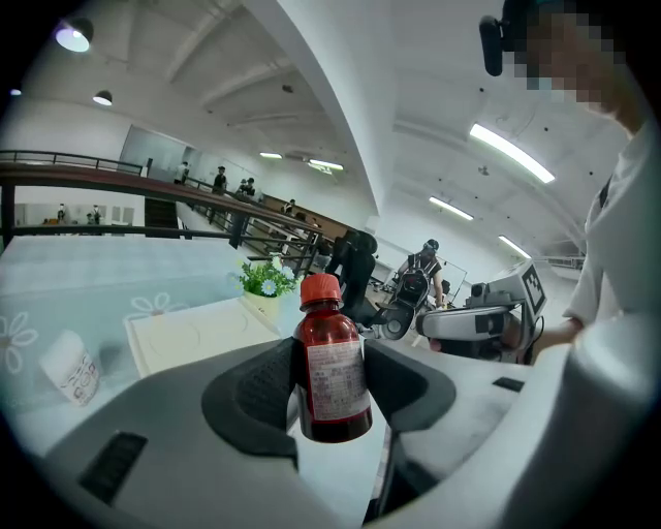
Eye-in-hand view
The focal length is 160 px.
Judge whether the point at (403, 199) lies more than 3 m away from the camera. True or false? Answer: true
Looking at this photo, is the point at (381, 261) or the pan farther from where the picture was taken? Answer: The camera can't see the pan from here.
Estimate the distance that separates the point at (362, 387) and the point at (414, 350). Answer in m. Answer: 0.04 m
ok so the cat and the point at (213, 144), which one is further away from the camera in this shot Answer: I can't answer that: there isn't a cat in the photo.
